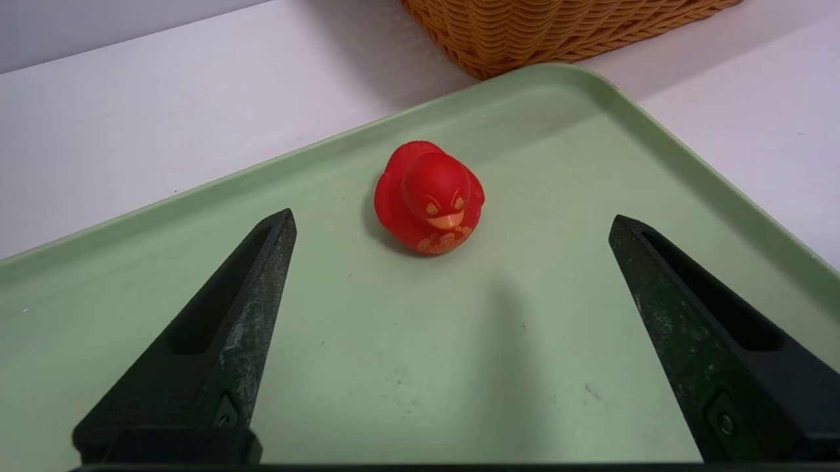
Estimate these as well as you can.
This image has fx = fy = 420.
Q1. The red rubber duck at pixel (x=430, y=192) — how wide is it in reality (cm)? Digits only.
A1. 4.5

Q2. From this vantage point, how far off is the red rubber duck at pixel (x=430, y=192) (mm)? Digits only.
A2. 157

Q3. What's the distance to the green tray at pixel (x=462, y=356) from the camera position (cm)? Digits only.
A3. 16.1

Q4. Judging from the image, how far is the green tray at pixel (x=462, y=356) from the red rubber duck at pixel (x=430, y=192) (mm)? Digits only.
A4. 63

